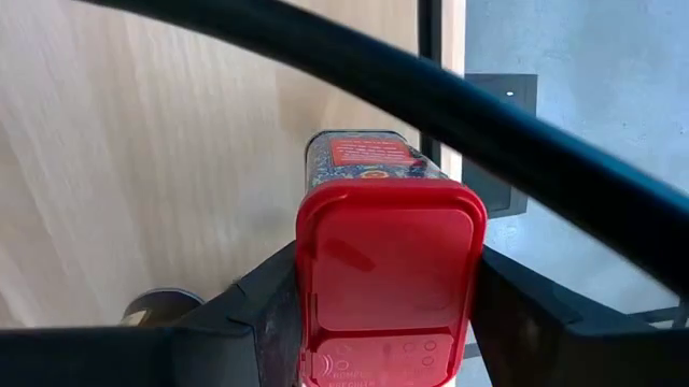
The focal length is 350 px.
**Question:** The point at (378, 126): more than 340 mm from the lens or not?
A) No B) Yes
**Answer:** A)

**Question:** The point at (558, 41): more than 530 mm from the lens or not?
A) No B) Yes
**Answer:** B)

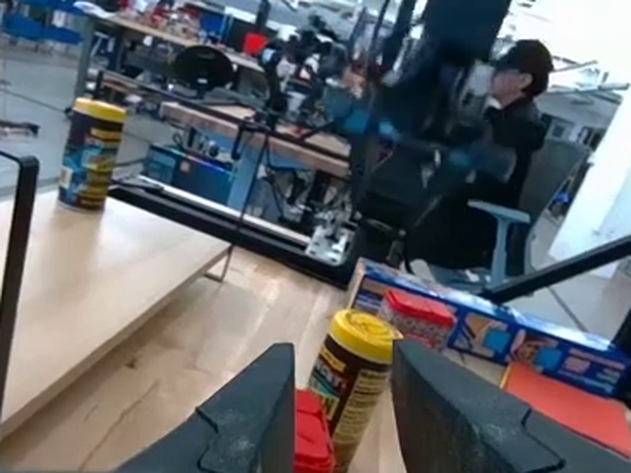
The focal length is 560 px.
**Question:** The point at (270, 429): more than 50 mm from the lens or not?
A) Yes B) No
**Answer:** A)

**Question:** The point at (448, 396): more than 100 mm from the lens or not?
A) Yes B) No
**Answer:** B)

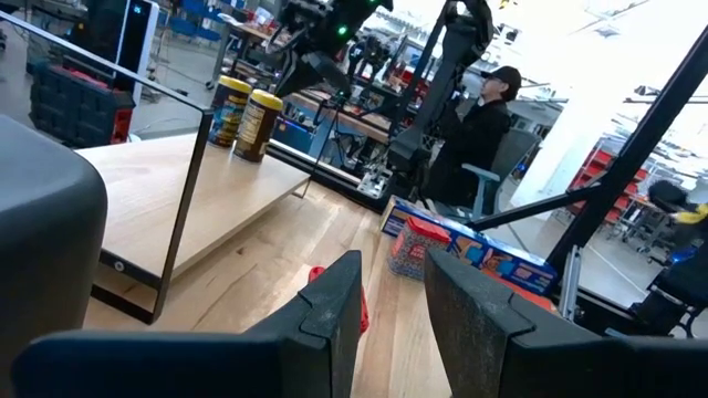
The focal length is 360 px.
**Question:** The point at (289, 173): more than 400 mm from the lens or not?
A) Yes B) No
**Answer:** A)

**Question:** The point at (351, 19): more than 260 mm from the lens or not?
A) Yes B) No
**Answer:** A)

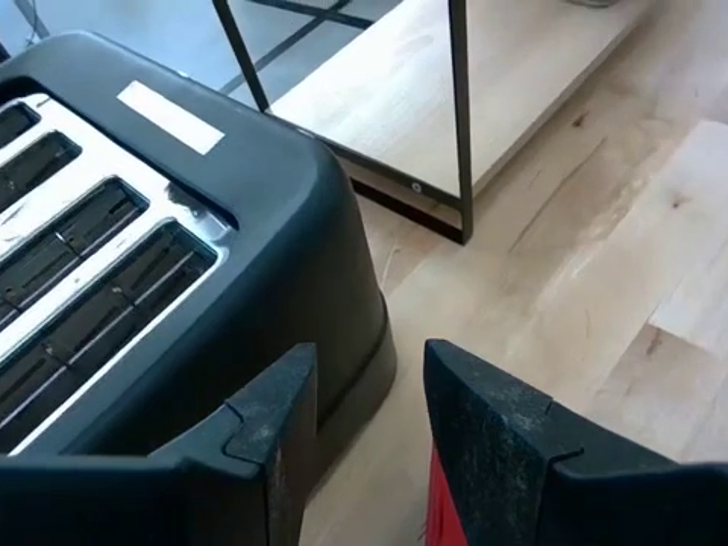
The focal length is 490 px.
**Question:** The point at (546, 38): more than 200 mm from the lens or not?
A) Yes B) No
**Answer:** A)

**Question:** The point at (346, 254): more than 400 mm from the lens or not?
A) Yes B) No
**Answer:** B)

